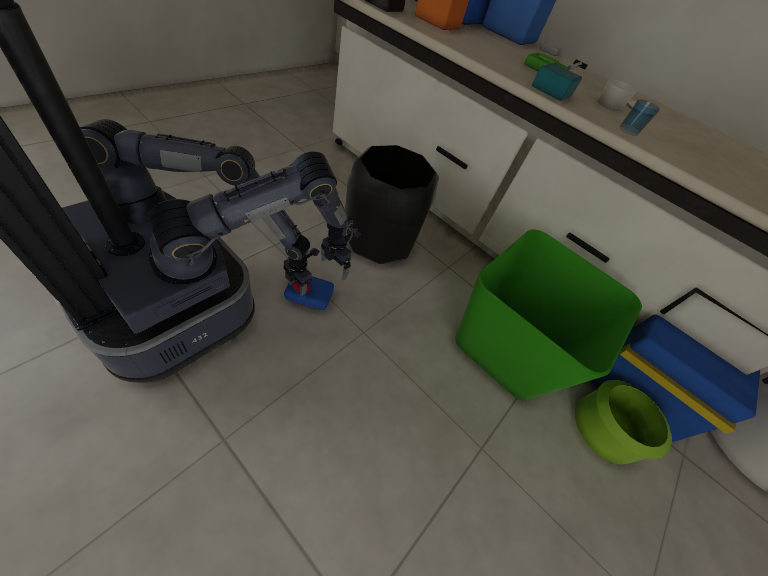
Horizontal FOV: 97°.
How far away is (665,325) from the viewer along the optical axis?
4.124ft

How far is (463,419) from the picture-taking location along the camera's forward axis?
1232 mm

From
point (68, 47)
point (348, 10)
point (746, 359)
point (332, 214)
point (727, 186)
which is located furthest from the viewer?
point (68, 47)

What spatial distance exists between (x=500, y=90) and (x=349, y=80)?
0.85 metres

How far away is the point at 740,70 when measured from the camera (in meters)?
1.48

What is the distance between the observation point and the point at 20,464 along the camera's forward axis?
907 millimetres

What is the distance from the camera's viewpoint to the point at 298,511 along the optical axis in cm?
96.6

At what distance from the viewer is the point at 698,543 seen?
1.13 m

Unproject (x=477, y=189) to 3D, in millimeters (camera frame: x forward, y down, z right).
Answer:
(1559, -454, 431)

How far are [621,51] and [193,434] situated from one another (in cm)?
251.9

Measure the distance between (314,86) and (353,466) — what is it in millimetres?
2712

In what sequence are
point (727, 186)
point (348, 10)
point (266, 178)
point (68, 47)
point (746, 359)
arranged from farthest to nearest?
point (68, 47)
point (348, 10)
point (746, 359)
point (727, 186)
point (266, 178)

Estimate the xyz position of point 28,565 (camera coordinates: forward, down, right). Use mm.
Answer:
(798, 654, -838)

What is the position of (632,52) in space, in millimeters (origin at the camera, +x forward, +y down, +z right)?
(1688, -1175, 1240)

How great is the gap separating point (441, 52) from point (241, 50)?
1.78 m

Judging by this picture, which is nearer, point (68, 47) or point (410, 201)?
point (410, 201)

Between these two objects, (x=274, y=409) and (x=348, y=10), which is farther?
(x=348, y=10)

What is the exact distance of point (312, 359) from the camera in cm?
125.8

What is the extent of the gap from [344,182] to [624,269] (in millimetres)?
1439

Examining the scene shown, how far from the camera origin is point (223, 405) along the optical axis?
1099 millimetres

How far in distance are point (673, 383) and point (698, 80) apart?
1.44m

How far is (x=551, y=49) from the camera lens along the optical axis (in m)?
1.60

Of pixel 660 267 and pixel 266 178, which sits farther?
pixel 660 267
